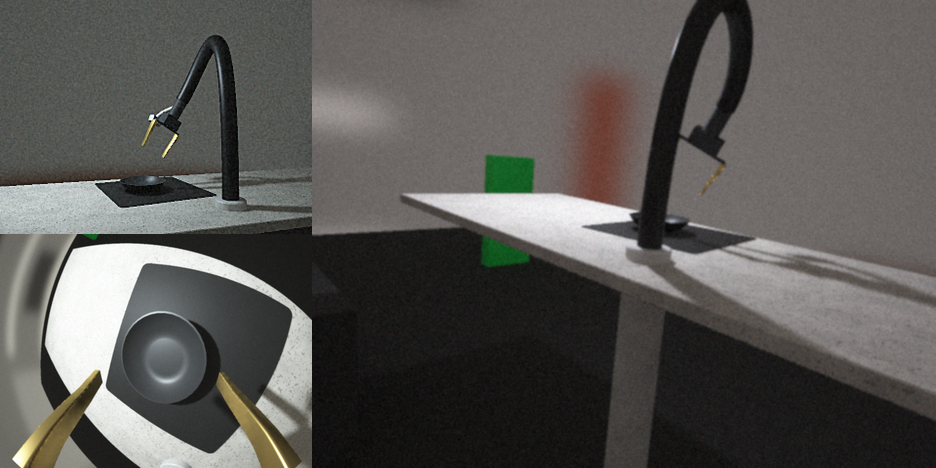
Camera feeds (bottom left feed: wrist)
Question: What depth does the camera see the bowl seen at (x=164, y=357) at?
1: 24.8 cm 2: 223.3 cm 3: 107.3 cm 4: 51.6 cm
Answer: 1

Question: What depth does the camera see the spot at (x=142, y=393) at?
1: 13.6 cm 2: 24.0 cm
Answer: 2

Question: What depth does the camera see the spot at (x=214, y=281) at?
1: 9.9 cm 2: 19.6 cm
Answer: 2

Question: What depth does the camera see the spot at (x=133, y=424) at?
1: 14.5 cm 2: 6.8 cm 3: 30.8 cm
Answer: 3

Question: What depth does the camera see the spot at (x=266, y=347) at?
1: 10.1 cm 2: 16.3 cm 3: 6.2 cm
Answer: 2

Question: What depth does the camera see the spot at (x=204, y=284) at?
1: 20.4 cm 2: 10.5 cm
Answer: 1

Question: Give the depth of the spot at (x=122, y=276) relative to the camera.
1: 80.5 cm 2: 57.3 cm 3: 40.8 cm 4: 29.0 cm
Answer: 4

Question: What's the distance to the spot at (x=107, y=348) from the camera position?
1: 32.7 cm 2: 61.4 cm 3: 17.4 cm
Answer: 1

